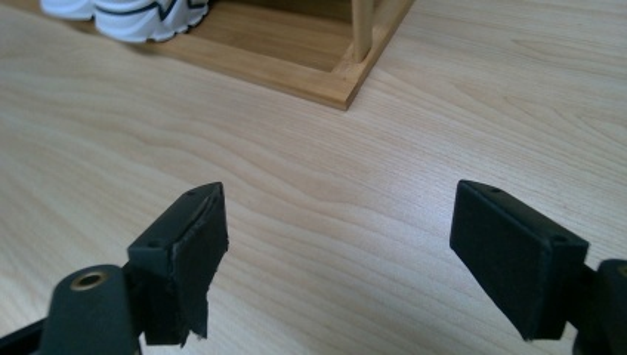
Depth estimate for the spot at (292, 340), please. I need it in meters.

0.150 m.

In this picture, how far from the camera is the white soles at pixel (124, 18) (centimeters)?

24.9 cm.

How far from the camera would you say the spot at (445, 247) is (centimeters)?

16.1 cm.

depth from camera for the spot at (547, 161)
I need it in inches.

6.9 in.

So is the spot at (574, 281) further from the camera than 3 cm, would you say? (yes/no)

Yes.

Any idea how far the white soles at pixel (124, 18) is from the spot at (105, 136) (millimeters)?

95 mm.

